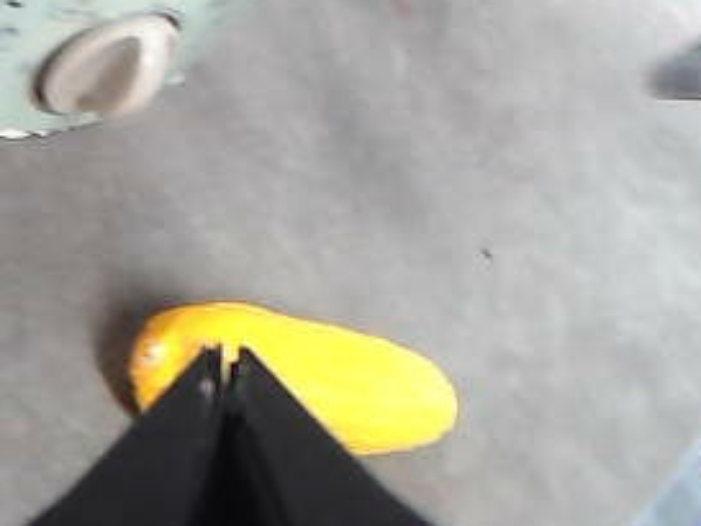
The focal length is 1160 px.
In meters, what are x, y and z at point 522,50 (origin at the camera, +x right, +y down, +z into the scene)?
(0.094, -0.117, 0.645)

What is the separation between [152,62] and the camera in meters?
0.300

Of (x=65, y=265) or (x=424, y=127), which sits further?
(x=424, y=127)

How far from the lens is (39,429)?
342mm

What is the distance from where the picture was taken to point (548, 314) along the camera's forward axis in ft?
1.803

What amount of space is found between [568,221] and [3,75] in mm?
370

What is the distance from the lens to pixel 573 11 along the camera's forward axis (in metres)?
0.709

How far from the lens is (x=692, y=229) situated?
683 millimetres

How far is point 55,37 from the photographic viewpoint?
0.278m

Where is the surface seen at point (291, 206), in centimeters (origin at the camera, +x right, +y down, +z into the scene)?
(-2.3, -2.2, 46.1)

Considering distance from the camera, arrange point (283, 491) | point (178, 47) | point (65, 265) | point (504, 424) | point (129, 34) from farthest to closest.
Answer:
point (504, 424) → point (65, 265) → point (178, 47) → point (129, 34) → point (283, 491)

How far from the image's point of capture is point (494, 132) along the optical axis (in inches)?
23.14

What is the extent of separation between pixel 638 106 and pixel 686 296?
0.127 meters

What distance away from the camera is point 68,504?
0.094 meters

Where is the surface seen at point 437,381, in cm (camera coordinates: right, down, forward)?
(3.0, 4.1, 42.3)

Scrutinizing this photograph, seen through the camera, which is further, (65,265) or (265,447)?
(65,265)

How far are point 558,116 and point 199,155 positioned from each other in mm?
265

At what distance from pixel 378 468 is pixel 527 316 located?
0.136m

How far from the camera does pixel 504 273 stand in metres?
0.540

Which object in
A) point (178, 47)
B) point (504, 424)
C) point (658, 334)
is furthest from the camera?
point (658, 334)

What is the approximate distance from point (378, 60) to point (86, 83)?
269 mm

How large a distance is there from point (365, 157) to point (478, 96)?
0.111 meters

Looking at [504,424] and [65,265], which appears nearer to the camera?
[65,265]
